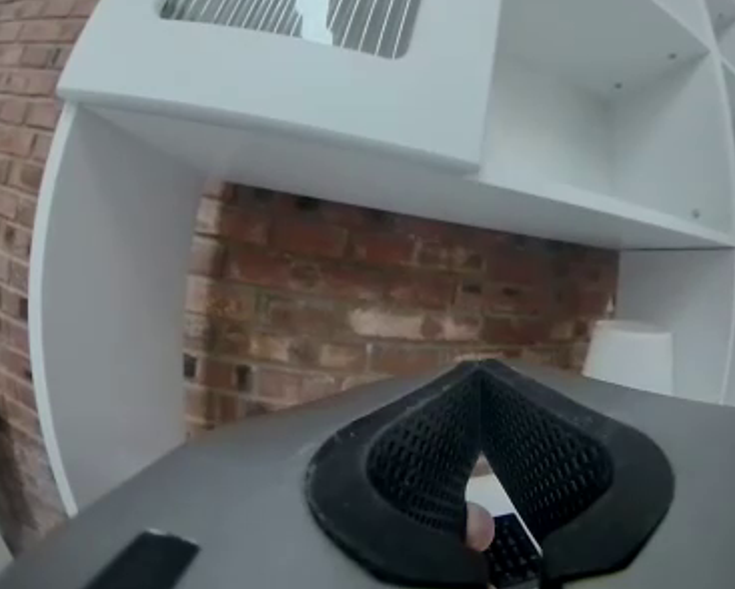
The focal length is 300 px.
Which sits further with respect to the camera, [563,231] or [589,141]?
[589,141]

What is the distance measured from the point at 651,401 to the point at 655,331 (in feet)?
1.253

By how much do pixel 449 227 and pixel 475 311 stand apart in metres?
0.153

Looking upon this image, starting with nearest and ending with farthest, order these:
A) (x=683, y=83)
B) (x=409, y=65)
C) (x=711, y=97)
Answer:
1. (x=409, y=65)
2. (x=711, y=97)
3. (x=683, y=83)

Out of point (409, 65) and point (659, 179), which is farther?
point (659, 179)

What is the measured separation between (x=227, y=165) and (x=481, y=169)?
9.83 inches

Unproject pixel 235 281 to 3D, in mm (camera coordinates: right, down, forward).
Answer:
(-201, -14, 482)

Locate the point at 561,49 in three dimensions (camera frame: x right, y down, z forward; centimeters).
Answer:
(28.6, -38.4, 30.8)

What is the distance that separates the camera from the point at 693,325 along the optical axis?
0.281 meters

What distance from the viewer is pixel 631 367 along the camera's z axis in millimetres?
292

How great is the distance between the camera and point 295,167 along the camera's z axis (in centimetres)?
24.3

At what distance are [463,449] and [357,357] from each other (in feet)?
1.337

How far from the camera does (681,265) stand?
0.298 m

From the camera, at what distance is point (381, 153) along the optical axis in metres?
0.162

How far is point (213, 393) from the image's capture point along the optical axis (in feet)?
1.662

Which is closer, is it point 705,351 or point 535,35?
point 705,351

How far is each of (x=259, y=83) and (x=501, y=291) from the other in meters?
0.478

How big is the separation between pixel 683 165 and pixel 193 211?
69.9 centimetres

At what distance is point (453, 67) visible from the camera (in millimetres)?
148

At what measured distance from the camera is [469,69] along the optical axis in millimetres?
148

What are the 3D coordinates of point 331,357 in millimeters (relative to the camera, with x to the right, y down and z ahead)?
(-57, 99, 506)

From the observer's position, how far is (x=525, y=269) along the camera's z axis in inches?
19.69

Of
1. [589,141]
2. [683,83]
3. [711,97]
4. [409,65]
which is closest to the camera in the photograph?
[409,65]
